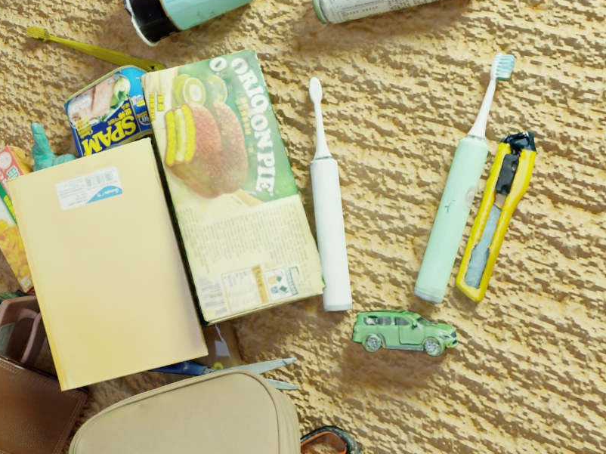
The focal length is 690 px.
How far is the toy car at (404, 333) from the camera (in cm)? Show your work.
Edges: (352, 328), (457, 336)
True size ≈ 9.2 cm
Size in the image = √((457 − 352)² + (336 − 328)²) = 105 px
Distance = focal length × true size ÷ size in the image = 690 × 9.2 ÷ 105 = 60.5 cm
